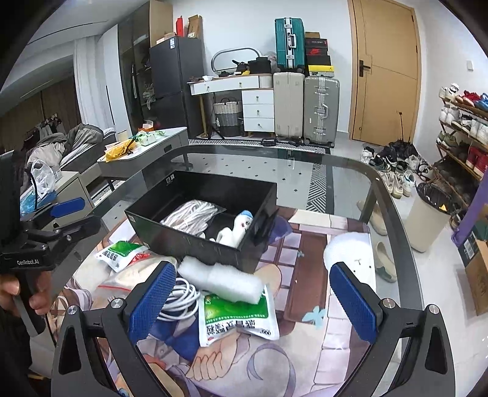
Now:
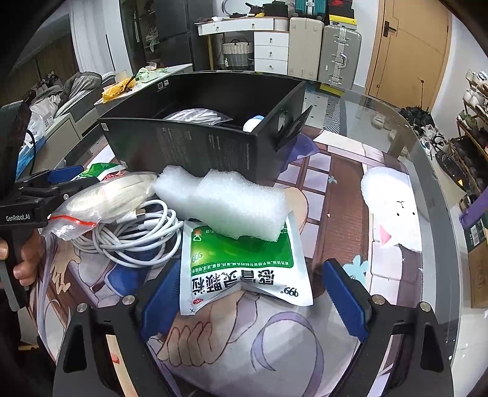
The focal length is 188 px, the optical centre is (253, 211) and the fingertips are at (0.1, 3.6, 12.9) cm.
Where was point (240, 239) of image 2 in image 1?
[235, 302]
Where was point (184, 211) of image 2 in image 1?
[200, 287]
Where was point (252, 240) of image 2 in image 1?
[243, 303]
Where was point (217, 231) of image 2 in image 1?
[220, 297]
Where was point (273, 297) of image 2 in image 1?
[256, 335]
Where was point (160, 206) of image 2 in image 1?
[183, 282]
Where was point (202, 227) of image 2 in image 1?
[210, 295]
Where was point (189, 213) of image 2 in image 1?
[204, 288]
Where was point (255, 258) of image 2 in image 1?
[244, 313]
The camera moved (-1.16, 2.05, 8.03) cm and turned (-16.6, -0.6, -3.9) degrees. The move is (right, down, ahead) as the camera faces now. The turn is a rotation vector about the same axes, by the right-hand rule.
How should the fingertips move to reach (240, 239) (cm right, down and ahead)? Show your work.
Match in image 1: (235, 302)
Lens distortion: small
With the camera's turn undone = (235, 302) rotated by (16.6, 0.6, 3.9) degrees = (235, 240)
Parallax in x = 235 - 240 = -5 px, too small to triangulate
Estimated depth ≈ 11.8 cm
Right of the camera = (x - centre x) · depth / focal length = (240 - 253) · 11.8 / 188 = -0.8 cm
Down from the camera = (y - centre y) · depth / focal length = (239 - 211) · 11.8 / 188 = 1.8 cm
Offset = (right, down, depth) - fingertips = (-0.8, 1.8, 11.8) - (0.1, 3.6, 12.9) = (-0.9, -1.8, -1.1) cm
If I closed now, would that point be between the fingertips? no
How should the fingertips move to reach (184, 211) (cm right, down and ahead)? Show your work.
Match in image 1: (200, 287)
Lens distortion: too large to triangulate
Estimated depth ≈ 11.8 cm
Right of the camera ≈ -4.6 cm
Down from the camera ≈ 0.0 cm
Offset = (right, down, depth) - fingertips = (-4.6, 0.0, 11.8) - (0.1, 3.6, 12.9) = (-4.7, -3.6, -1.1) cm
If I closed now, would that point be between the fingertips? no
